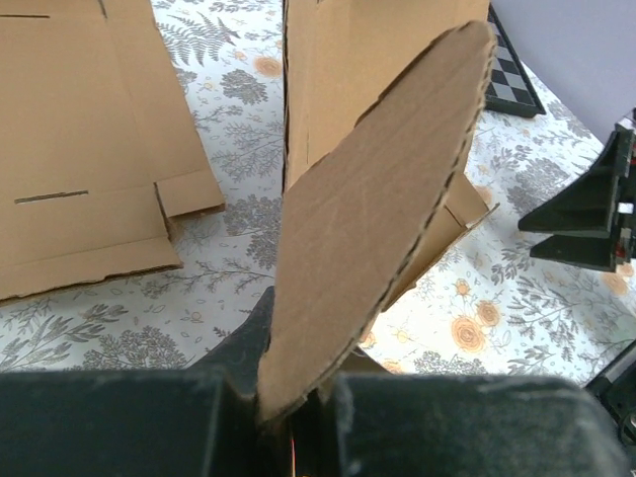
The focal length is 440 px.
[INFO] camera proximity the spot at (491, 242) vs the spot at (517, 138): the spot at (491, 242)
[INFO] point-to-point distance the spot at (193, 124)–the spot at (55, 30): 198mm
[INFO] the spot at (55, 30) depth: 481mm
[INFO] straight-line distance the spot at (495, 200) to the spot at (225, 236): 366mm
[INFO] further back: the spot at (469, 326) or the spot at (495, 200): the spot at (495, 200)
[INFO] the spot at (517, 138) / the spot at (469, 326) distance: 354mm
